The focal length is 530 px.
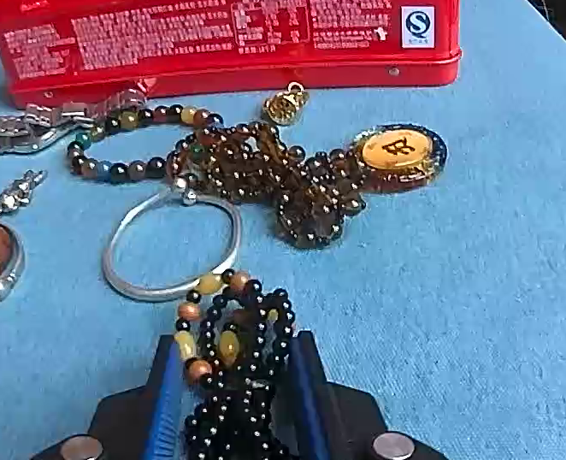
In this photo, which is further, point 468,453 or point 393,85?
point 393,85

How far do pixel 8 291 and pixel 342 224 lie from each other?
0.110 meters

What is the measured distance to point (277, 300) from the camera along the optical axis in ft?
0.411

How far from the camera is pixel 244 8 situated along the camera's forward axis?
0.218 m

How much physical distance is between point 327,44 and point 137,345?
0.158m

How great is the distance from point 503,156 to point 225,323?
12.4cm

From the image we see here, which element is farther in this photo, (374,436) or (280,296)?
(280,296)

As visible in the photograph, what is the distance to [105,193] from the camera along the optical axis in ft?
0.635

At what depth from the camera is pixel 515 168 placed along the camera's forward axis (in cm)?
18.0

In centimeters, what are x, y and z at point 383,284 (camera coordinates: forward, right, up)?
(14.5, 2.8, -1.5)

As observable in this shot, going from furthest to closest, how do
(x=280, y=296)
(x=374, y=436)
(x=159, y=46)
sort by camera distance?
(x=159, y=46), (x=280, y=296), (x=374, y=436)

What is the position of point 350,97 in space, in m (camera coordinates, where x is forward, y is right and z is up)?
(0.231, 0.031, 0.059)

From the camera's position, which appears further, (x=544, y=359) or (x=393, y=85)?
(x=393, y=85)

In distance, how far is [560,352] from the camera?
0.119m

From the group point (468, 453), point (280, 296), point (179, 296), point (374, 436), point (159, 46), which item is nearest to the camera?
point (374, 436)

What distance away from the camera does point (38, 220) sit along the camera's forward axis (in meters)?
0.184

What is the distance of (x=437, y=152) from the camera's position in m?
0.182

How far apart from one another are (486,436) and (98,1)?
0.231 meters

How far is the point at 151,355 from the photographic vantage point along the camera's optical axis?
0.133 meters

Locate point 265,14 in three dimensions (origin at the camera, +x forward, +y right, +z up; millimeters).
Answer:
(219, -7, 95)

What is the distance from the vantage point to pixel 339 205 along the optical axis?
0.158 meters

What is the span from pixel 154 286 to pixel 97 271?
2.2 cm

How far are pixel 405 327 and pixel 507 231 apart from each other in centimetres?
5.1
